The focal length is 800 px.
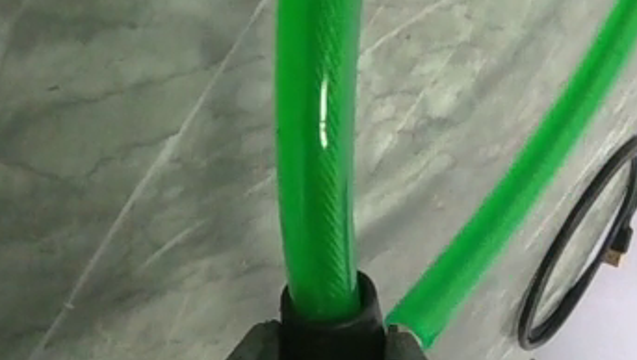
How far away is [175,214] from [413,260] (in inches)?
5.09

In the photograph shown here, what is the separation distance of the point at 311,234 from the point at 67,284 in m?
0.044

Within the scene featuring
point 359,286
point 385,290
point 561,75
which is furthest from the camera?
point 561,75

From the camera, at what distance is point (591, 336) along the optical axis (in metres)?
0.603

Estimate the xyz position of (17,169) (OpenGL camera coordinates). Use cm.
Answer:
(-4.3, 0.1, -11.8)

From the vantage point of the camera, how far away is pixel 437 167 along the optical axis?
0.797ft

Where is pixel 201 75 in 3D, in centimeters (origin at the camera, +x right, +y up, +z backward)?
(-1.9, 1.7, -13.9)

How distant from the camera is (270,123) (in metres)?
0.161

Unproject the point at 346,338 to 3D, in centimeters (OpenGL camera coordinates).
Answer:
(0.5, -2.6, -13.0)

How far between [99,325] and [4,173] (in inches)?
1.72

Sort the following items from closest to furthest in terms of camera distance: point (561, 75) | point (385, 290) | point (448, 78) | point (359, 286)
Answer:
point (359, 286)
point (448, 78)
point (385, 290)
point (561, 75)

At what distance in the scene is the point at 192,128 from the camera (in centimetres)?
14.4

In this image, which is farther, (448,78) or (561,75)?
(561,75)

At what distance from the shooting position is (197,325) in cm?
17.8

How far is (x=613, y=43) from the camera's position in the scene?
22.5 cm

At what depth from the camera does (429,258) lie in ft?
0.916

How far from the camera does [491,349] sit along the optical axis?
1.453 ft

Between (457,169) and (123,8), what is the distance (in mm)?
157

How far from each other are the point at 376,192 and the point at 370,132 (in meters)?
0.025

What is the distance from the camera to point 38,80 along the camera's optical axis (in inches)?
4.45

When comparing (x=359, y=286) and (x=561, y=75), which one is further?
(x=561, y=75)

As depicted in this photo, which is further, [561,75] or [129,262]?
[561,75]

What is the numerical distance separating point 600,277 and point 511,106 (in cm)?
37.8
